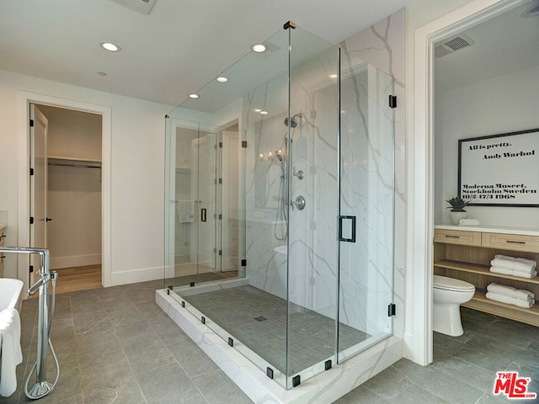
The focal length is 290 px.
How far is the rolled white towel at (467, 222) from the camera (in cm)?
316.1
